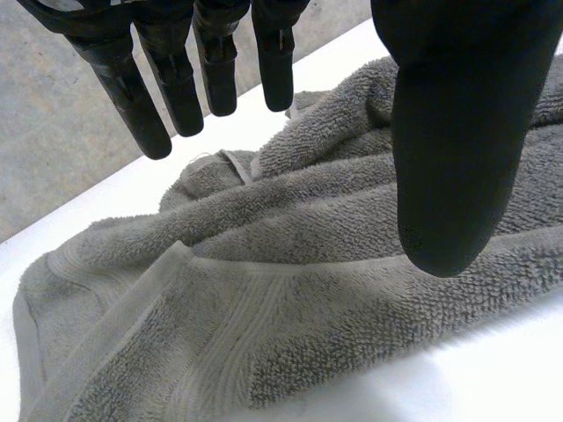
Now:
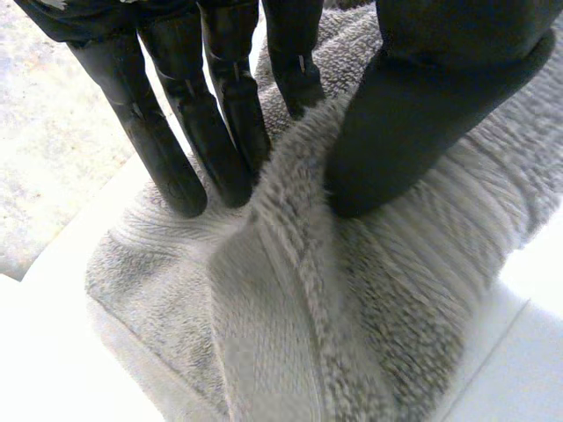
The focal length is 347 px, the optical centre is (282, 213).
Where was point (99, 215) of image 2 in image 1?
[55, 229]
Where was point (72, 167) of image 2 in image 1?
[43, 180]
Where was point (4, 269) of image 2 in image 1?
out of view
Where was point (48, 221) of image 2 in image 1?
[7, 222]
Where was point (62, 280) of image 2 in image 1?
[2, 281]
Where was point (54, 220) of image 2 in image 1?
[12, 222]
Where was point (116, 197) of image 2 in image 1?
[74, 217]
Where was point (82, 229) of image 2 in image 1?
[35, 237]
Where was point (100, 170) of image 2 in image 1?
[68, 187]
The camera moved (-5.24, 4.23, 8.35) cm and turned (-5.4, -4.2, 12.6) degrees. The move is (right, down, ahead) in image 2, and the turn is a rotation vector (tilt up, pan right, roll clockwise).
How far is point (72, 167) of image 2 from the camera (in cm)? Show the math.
Match in image 1: (43, 180)
Lens distortion: small
With the camera's turn undone = (43, 180) rotated by (5.4, 4.2, -12.6) degrees = (72, 198)
Parallax in y = 198 − 167 = 31 px
Pixels from centre = 198 − 213 = -15 px
Depth = (focal length × move down − pixels from centre × move ahead) / parallax = (347 × 4.23 − (-15) × 8.35) / 31 = (1467.81 − (-125.25)) / 31 = 1593.06 / 31 = 51.4 cm
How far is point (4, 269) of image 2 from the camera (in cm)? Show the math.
Match in image 1: out of view, so can't triangulate
Estimated depth ≈ 49.9 cm
